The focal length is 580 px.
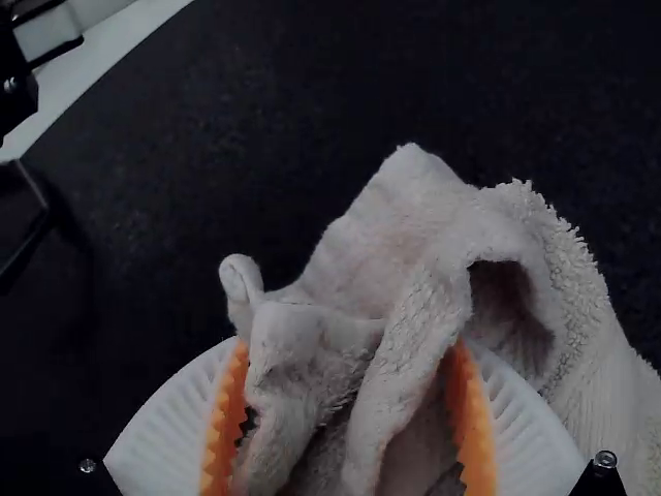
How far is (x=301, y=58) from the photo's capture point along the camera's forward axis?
0.952 feet

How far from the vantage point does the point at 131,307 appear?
0.27 metres

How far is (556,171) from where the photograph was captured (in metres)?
0.20

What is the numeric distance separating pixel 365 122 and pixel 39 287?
225 millimetres

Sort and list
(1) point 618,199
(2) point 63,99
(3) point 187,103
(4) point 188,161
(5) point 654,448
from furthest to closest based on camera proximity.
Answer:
1. (2) point 63,99
2. (3) point 187,103
3. (4) point 188,161
4. (1) point 618,199
5. (5) point 654,448

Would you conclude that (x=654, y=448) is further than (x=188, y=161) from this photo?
No

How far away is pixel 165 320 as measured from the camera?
0.25 metres

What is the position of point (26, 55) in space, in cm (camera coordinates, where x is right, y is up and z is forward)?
(-10.3, 6.7, 14.9)

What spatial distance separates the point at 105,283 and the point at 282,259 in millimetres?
112

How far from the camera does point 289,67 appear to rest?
0.954ft

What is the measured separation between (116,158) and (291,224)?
0.520 feet

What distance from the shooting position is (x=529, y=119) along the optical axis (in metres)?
0.21

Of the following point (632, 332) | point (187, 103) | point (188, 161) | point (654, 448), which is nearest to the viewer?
point (654, 448)

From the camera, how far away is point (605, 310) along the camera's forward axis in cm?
13.7

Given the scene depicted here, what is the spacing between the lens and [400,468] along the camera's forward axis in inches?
5.27

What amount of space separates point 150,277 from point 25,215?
0.17m

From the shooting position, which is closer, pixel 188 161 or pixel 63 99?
pixel 188 161

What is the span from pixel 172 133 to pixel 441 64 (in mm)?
159

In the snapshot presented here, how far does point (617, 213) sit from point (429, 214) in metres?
0.08

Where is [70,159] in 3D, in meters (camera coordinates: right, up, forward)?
(-0.192, 0.071, 0.363)

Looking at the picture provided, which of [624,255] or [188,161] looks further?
[188,161]

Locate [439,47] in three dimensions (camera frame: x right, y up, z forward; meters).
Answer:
(0.048, 0.100, 0.250)

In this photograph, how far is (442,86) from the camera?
0.780ft
